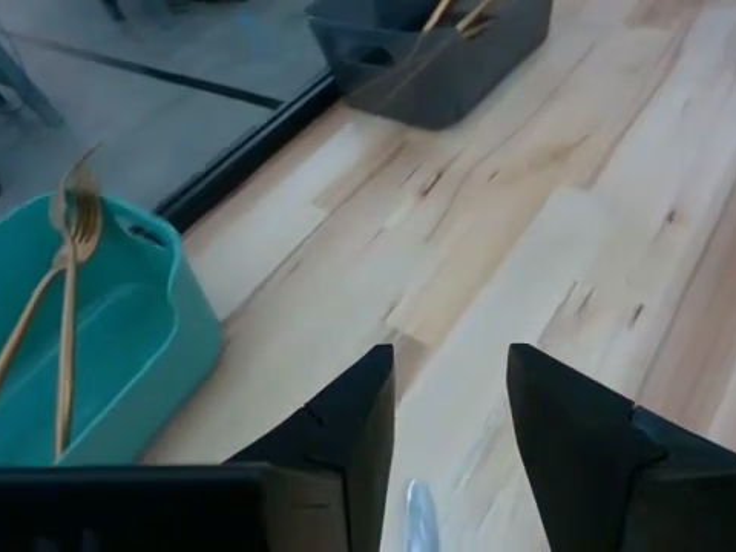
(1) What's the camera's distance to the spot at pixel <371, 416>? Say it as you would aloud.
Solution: three inches
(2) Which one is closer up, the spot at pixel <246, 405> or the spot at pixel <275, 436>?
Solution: the spot at pixel <275, 436>
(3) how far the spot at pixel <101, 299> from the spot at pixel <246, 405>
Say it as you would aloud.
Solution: six inches
